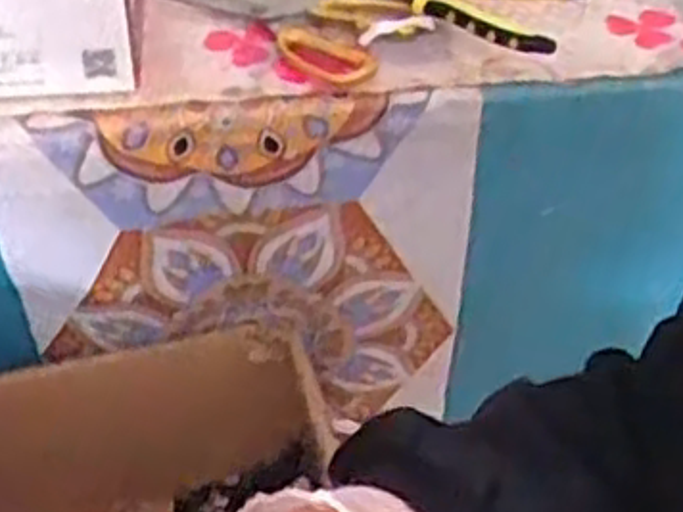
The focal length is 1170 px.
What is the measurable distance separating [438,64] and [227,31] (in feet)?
0.472

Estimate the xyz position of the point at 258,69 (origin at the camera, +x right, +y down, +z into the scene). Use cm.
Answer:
(-5.4, -12.1, 76.7)

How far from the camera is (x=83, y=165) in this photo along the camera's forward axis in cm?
73.9

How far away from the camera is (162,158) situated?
74.4 cm

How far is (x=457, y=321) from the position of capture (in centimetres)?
90.5

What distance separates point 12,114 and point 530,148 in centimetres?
34.0

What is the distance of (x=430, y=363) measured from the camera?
93.5cm

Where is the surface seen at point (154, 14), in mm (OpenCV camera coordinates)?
(-129, -167, 817)

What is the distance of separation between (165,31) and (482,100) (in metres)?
0.220

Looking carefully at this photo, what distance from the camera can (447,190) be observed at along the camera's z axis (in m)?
0.808

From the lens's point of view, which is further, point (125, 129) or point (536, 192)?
point (536, 192)

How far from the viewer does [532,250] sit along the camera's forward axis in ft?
2.836

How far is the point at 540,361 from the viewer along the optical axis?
3.050 ft

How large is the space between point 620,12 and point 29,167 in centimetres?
42.2

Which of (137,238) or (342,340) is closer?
(137,238)

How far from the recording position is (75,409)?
0.878 m

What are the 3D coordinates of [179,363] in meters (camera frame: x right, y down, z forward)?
(-0.120, 0.080, 0.860)

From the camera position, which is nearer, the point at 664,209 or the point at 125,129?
the point at 125,129

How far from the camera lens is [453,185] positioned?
0.807 m

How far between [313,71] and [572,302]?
286 mm

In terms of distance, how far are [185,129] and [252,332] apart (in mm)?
179
